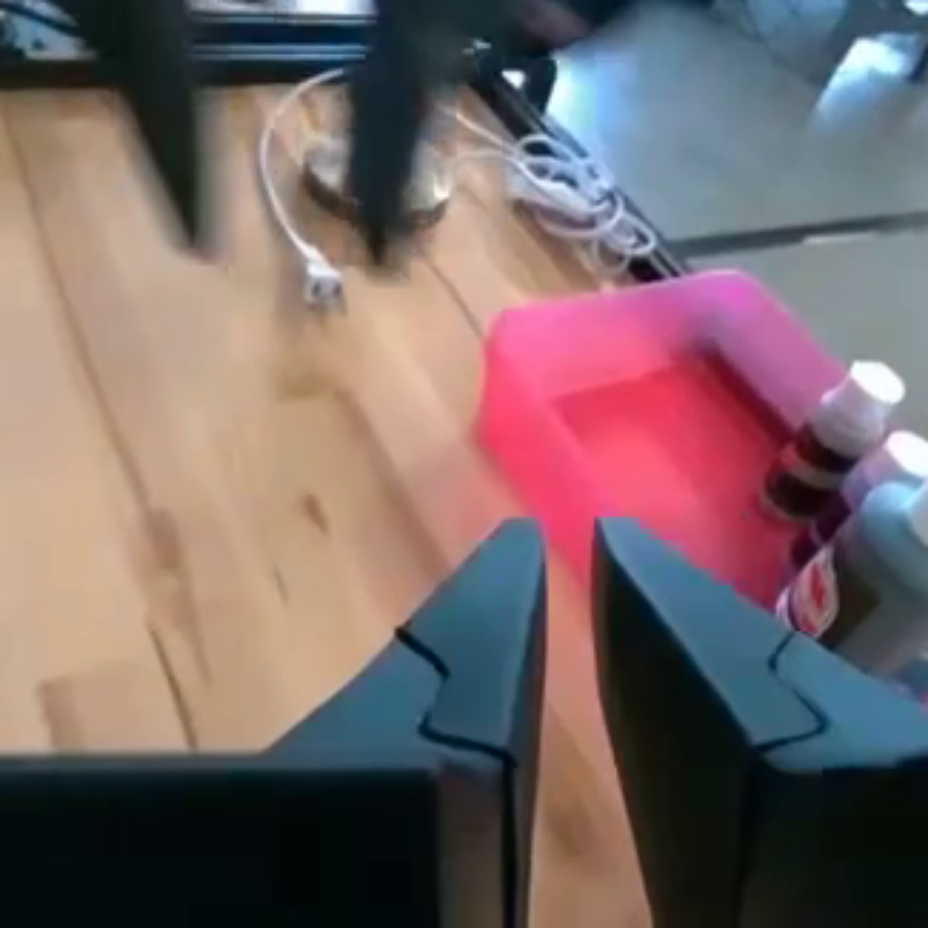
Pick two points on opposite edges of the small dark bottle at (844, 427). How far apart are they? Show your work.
Real size ≈ 9.7 cm
Edges: (778, 516), (888, 370)
Size in the image = sqrt((888 - 778)^2 + (516 - 370)^2) = 183 px
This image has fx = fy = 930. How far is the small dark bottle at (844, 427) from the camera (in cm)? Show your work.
Depth = focal length * real size / size in the image = 930 * 9.7 / 183 = 49.3 cm
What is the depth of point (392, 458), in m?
0.46
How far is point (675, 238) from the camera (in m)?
2.33
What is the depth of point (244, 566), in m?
0.40
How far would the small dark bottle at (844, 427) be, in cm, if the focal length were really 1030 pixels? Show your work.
Depth = focal length * real size / size in the image = 1030 * 9.7 / 183 = 54.6 cm
